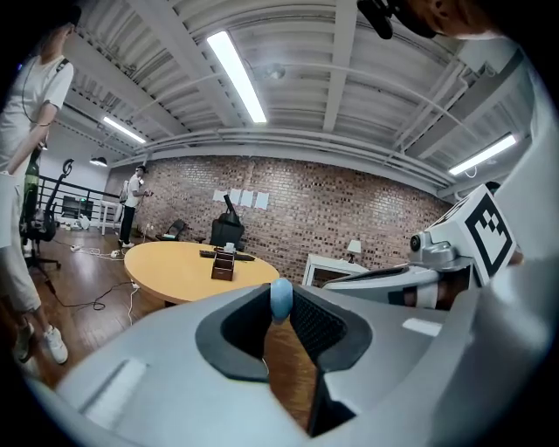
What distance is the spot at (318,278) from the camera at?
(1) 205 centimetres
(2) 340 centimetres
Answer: (1)
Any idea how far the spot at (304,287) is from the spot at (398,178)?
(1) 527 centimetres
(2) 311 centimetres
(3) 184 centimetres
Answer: (2)
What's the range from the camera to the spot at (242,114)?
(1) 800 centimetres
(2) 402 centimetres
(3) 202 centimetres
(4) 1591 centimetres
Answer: (3)
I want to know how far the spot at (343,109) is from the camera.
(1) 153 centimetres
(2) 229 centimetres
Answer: (1)
